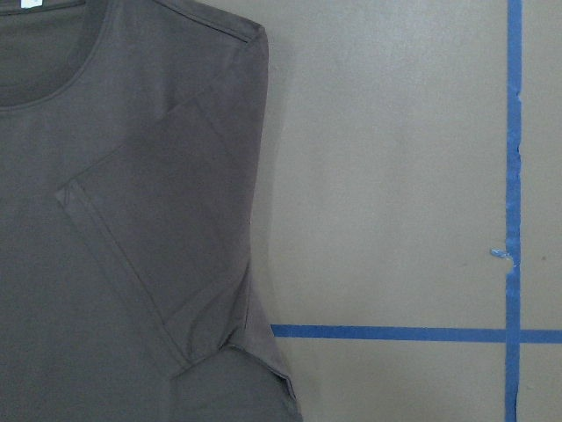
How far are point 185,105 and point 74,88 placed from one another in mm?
95

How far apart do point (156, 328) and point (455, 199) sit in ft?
0.813

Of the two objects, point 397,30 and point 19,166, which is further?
point 19,166

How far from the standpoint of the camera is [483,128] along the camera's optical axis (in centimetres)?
29.7

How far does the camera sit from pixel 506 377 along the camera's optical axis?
0.296m

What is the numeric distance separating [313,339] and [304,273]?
51mm

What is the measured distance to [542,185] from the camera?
293 millimetres

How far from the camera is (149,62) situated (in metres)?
0.322

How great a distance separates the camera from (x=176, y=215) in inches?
12.51

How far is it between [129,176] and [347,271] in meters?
0.186

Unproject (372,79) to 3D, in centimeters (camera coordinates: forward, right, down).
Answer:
(30.5, 6.8, -9.8)

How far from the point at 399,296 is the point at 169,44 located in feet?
0.864

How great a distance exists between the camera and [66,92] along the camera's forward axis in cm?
32.8

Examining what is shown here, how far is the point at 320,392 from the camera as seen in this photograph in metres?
0.310

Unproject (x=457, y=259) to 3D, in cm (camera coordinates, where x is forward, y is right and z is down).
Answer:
(29.9, 12.9, 3.7)

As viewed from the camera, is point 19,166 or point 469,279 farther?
point 19,166

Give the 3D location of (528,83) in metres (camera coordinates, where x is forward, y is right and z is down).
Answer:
(0.294, 0.179, -0.091)

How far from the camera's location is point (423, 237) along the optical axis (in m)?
0.302

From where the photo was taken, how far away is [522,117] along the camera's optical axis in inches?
11.58

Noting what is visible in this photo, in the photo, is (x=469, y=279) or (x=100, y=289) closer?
(x=469, y=279)

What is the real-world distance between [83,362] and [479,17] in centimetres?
40.3
